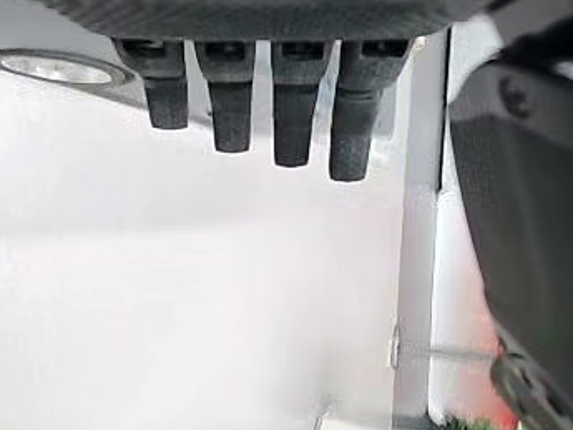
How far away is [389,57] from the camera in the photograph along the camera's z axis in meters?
0.11

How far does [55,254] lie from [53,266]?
0.02 metres

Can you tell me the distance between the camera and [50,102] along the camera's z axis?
0.76m

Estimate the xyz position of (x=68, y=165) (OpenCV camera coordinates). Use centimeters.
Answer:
(-35.9, -8.5, 80.5)

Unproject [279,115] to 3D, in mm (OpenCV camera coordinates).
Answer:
(-2, -31, 150)

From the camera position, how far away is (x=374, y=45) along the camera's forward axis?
103 millimetres

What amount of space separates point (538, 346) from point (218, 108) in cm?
10.2

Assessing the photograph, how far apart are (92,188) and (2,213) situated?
0.569ft

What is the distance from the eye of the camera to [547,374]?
0.296 ft

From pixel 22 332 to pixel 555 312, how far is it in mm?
818

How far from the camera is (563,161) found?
0.220ft

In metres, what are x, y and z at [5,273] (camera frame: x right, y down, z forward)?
(-0.411, 0.083, 0.715)

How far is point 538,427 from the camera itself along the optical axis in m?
0.10

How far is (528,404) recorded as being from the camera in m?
0.10

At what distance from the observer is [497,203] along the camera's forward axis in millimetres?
81

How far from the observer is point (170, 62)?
12.1cm
